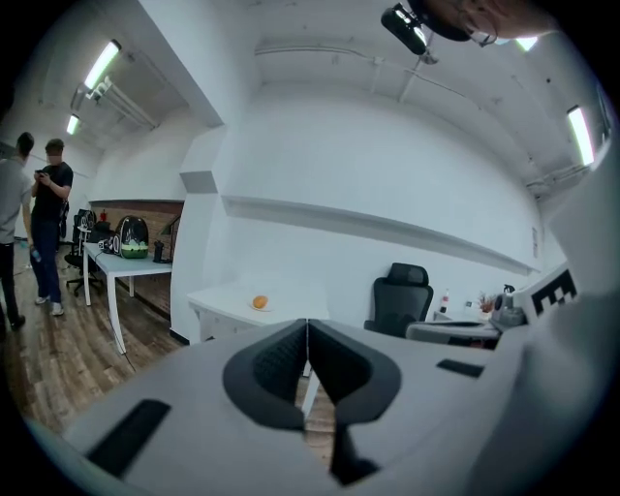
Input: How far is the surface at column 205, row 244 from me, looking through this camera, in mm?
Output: 1059 mm
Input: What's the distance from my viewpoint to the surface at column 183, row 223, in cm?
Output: 108.3 cm
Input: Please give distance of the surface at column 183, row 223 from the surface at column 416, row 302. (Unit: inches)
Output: 84.5 in
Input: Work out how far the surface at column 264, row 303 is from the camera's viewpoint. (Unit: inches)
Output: 29.4 in
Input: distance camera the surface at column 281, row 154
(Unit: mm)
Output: 1113 mm
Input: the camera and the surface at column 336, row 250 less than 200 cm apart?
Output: Yes
